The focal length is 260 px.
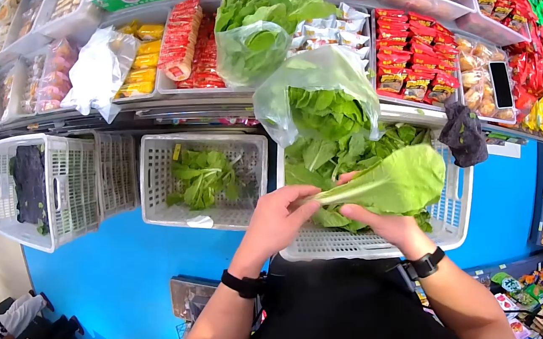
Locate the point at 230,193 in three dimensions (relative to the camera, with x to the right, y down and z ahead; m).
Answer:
(-0.190, 0.113, 1.202)

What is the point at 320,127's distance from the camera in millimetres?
576

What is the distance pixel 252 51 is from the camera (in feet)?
1.634

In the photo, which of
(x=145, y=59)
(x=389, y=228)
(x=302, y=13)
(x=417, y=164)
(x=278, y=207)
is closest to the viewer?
(x=417, y=164)

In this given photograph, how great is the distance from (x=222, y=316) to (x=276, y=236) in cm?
15.9

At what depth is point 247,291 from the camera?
387 millimetres

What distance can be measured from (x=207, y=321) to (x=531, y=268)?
2.949 meters

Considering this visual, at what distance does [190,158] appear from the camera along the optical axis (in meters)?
1.158

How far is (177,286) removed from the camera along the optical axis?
145.8 centimetres

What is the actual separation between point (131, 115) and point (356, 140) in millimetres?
931

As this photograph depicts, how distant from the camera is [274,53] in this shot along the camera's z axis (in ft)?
1.682

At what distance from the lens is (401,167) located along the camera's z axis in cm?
32.8

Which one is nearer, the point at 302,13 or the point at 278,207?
the point at 278,207

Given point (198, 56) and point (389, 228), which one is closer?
point (389, 228)

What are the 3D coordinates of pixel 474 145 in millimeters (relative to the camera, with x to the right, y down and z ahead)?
(581, -78, 578)

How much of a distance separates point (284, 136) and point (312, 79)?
0.135 m

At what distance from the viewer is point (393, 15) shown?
59.6 centimetres

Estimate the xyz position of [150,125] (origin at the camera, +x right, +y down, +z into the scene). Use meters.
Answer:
(-0.628, -0.230, 1.224)

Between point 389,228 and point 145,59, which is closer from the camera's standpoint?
point 389,228

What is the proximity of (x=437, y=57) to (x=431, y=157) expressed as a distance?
0.523 metres

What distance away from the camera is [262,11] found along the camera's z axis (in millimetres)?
462

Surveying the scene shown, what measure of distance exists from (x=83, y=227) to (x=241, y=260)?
85.0 cm

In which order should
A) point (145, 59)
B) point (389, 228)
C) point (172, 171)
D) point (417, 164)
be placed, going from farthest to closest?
point (172, 171) > point (145, 59) > point (389, 228) > point (417, 164)
